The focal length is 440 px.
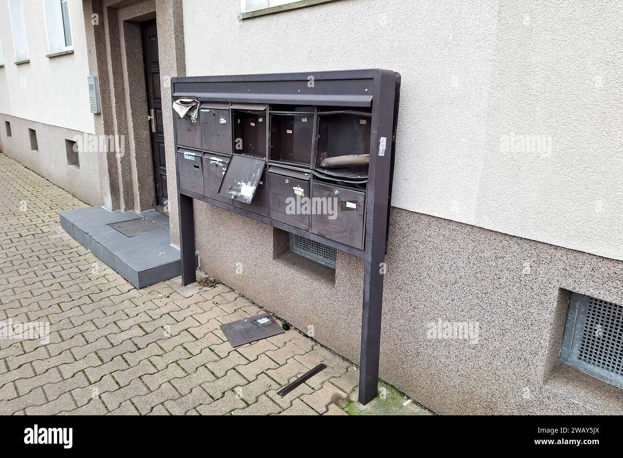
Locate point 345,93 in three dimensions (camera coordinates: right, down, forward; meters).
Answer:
(0.23, -0.90, 2.95)

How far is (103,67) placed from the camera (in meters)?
6.98

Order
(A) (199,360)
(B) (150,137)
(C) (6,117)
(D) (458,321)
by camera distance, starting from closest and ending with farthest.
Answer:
1. (D) (458,321)
2. (A) (199,360)
3. (B) (150,137)
4. (C) (6,117)

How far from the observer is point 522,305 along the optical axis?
2.61 meters

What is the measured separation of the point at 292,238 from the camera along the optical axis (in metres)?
4.57

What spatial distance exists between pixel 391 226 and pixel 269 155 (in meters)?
1.22

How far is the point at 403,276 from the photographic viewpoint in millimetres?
3287

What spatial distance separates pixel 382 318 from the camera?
3490mm

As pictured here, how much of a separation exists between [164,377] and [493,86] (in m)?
3.22

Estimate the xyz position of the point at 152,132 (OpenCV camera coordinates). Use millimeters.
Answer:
(-2594, -1577, 7219)

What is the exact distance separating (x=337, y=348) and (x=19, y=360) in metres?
2.78

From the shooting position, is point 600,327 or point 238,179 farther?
point 238,179

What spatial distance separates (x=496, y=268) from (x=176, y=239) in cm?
427

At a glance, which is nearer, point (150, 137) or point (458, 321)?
point (458, 321)

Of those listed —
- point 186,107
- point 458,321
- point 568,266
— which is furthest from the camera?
point 186,107

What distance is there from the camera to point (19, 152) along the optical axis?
12375 mm

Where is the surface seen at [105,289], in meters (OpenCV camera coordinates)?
(-2.42, 0.71, 5.20)

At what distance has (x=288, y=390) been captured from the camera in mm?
3477

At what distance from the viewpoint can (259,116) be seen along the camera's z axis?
13.3 feet

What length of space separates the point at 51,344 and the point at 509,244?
4.01 m

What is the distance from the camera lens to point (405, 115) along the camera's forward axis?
304 centimetres

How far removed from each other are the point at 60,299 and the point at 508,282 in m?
4.61

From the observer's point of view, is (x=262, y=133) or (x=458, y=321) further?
(x=262, y=133)
